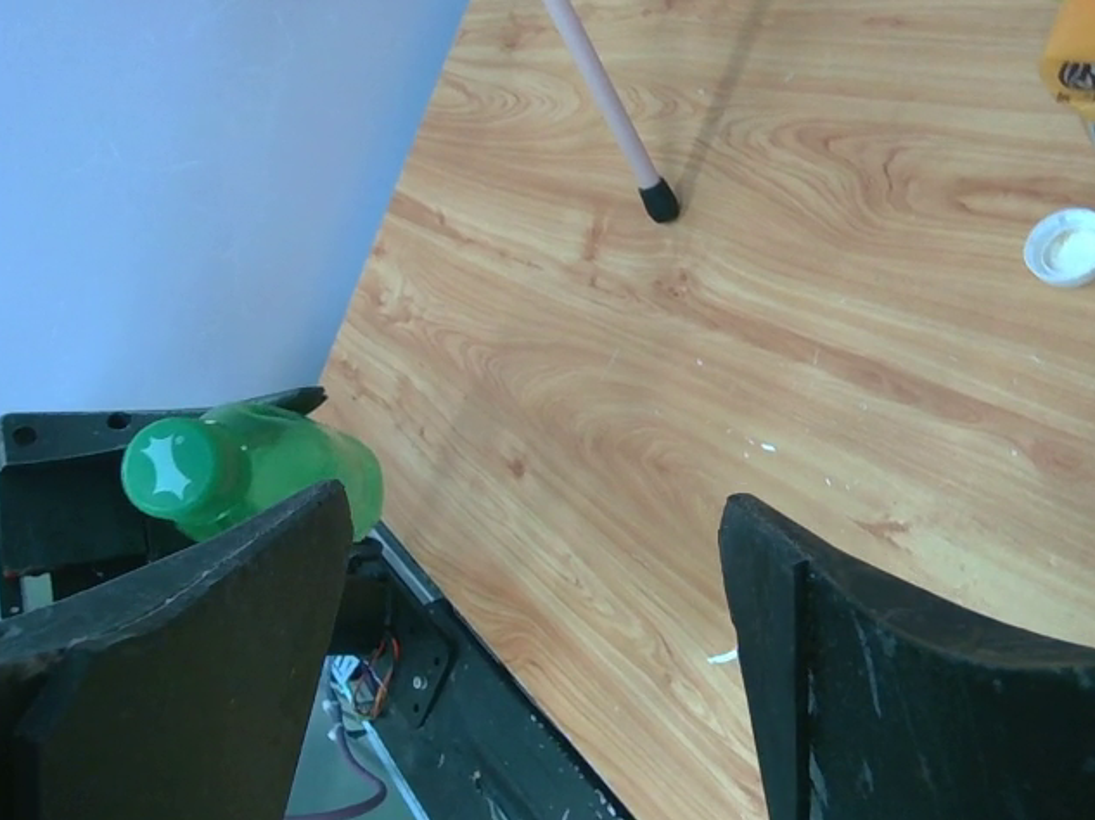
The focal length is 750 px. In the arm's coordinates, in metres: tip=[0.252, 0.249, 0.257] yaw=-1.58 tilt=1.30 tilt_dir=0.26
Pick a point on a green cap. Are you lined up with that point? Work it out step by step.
Green cap: pixel (184, 459)
Going straight down, the gripper lands at: (949, 581)
Offset right in the image ≈ -0.113 m
Offset up in the image ≈ 0.024 m
Image right, in the arm's axes = (cos(yaw), sin(yaw)) = (cos(-1.58), sin(-1.58)) = (-0.009, -1.000)
Image up, in the arm's axes = (-sin(yaw), cos(yaw)) = (1.000, -0.009)
Move = offset right · image right + offset up · image up = -0.113 · (-0.009, -1.000) + 0.024 · (1.000, -0.009) = (0.025, 0.113) m
Target = tip + move = (0.252, 0.249) + (0.025, 0.113) = (0.277, 0.362) m
Distance to move = √(0.025² + 0.113²) = 0.116 m
Lined up (within 0.02 m)? 0.116 ≥ 0.02, so no
